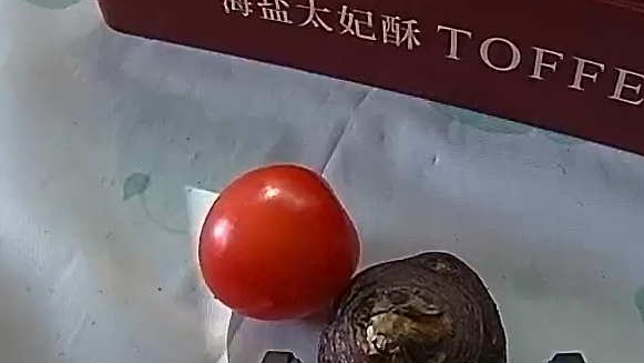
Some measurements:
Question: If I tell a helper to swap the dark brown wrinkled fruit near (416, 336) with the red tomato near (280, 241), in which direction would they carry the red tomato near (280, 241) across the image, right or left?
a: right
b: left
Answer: a

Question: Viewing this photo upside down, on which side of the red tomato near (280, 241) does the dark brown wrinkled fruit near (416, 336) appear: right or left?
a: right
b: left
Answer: b

